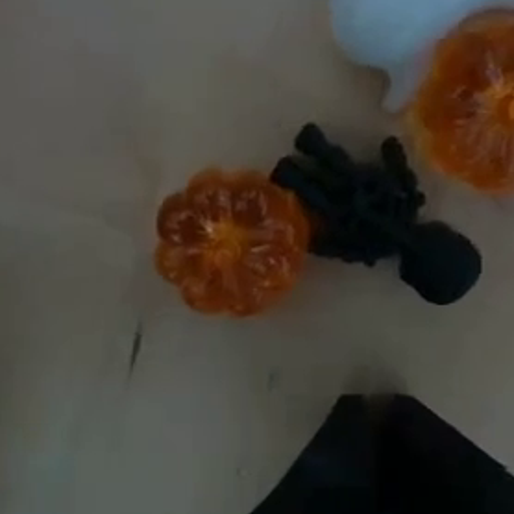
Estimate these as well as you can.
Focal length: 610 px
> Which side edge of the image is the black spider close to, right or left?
Right.
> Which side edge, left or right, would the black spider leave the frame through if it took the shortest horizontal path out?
Right.
